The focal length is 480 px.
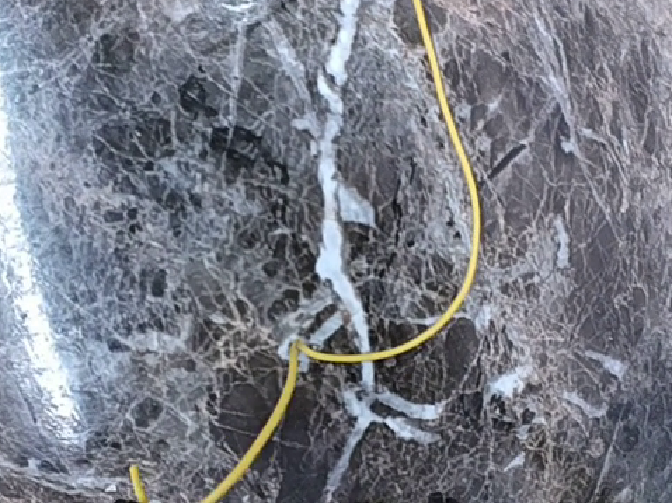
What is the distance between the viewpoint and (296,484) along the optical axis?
13.6 cm

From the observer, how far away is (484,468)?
0.14m

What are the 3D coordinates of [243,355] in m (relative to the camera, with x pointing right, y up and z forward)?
(-0.026, -0.029, 0.130)

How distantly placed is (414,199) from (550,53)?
2.70 inches

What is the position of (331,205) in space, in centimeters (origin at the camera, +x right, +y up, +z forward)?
(-0.1, 1.3, 13.0)

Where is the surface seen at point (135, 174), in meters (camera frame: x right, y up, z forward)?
(-0.054, 0.022, 0.122)

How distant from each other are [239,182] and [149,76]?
0.04 meters

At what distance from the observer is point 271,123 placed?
0.414 feet

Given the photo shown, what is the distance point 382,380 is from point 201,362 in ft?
0.17

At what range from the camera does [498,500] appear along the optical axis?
0.15 meters

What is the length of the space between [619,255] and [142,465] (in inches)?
6.69

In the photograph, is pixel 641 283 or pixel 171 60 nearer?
pixel 171 60

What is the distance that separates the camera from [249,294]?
0.13 metres

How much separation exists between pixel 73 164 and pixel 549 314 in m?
0.15

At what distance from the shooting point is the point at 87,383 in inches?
4.89

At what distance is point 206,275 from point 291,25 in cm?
7.4

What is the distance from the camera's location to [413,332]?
0.450ft

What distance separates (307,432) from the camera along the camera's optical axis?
0.14 m

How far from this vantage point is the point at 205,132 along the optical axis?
0.12 meters
